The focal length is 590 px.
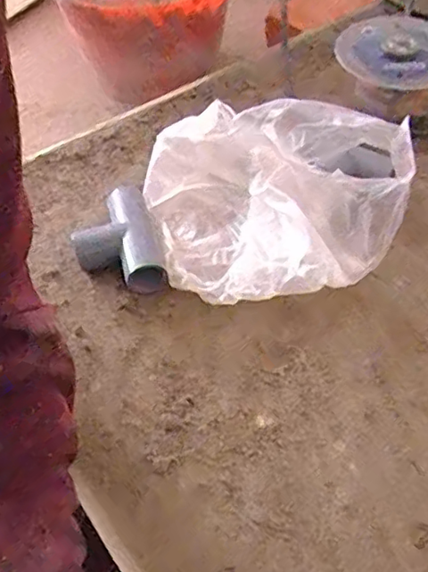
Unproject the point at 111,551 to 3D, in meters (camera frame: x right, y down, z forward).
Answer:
(-0.052, 0.135, 0.311)

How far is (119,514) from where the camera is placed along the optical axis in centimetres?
32.2

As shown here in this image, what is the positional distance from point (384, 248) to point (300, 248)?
0.185 ft

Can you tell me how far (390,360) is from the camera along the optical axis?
0.370 meters

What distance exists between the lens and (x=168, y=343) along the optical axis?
15.30 inches

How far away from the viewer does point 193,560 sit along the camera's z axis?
1.010 feet

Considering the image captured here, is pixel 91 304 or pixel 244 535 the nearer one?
pixel 244 535

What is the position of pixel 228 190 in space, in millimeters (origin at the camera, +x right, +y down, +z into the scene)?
(11, -72, 443)

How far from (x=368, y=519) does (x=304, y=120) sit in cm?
24.8

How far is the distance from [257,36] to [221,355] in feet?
1.860

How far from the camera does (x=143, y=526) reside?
0.319 m

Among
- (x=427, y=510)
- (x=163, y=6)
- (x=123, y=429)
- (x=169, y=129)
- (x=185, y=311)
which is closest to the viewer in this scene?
(x=427, y=510)

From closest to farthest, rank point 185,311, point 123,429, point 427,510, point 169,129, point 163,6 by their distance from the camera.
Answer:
point 427,510
point 123,429
point 185,311
point 169,129
point 163,6

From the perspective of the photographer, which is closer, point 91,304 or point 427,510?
point 427,510

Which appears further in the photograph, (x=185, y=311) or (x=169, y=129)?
(x=169, y=129)

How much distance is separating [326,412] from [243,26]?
636 mm

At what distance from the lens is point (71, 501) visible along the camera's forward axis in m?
0.329

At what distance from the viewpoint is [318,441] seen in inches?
13.46

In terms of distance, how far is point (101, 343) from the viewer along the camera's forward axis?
39.2 cm

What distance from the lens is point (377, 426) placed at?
343mm

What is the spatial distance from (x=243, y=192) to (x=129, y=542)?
245 millimetres

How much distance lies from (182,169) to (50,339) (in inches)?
7.20

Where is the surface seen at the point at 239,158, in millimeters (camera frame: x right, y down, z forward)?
(19, -96, 437)
